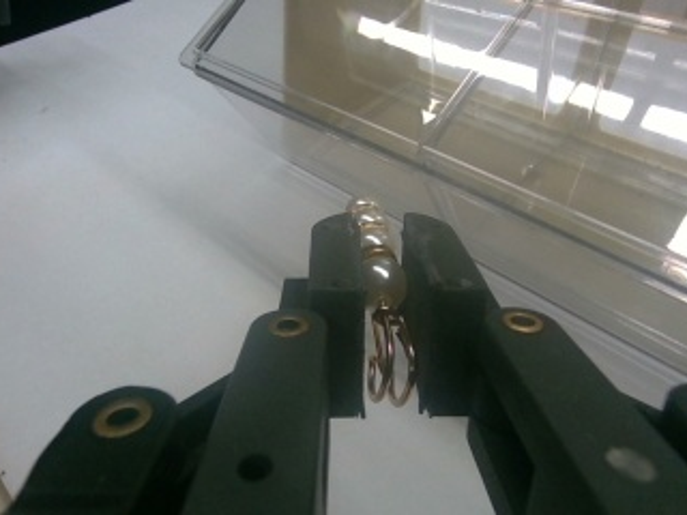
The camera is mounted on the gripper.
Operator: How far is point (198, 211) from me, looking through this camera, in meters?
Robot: 0.267 m
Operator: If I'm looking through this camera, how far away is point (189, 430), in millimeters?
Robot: 64 mm
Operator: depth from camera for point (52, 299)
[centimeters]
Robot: 23.1 cm
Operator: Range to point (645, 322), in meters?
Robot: 0.197 m
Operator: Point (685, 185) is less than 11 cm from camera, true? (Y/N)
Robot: N
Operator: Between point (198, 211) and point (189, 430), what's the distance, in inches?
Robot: 8.6 in
